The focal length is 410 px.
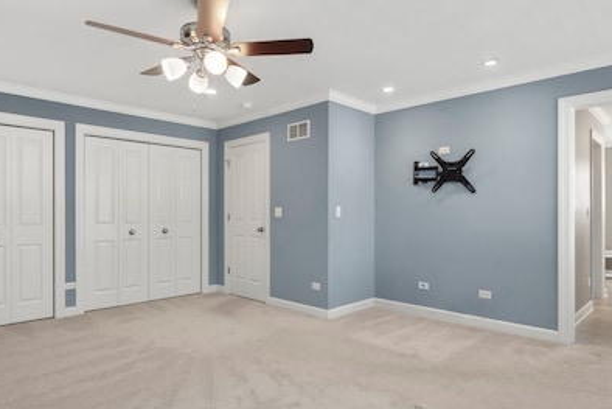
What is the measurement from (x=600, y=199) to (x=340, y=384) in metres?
5.00

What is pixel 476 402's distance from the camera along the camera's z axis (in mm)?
2718

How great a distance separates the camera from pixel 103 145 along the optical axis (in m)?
5.12

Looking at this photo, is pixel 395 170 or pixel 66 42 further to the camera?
pixel 395 170

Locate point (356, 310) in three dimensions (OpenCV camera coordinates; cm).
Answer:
(61, 131, 508)

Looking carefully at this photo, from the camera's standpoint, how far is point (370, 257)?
5344 millimetres

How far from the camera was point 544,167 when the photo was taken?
409cm

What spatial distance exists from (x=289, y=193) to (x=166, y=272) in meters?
2.13

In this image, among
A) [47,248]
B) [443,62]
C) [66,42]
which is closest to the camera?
[66,42]

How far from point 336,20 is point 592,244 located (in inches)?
188

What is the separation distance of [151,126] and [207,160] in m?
0.97

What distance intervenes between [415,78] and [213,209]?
349cm

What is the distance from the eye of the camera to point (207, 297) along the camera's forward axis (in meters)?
5.80

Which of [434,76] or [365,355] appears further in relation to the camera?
[434,76]

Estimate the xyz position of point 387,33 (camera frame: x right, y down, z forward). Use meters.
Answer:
(0.62, -1.32, 3.21)

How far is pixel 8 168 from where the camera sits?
4.39 meters

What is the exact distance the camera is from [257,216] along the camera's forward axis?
5702 millimetres

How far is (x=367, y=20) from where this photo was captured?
9.79ft

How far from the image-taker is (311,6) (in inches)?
108

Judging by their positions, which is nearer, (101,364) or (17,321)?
(101,364)

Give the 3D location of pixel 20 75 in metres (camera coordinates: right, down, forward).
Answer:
(-2.92, -1.31, 4.07)

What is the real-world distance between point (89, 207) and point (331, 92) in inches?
129

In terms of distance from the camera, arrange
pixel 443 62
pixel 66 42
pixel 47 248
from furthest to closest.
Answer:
pixel 47 248, pixel 443 62, pixel 66 42
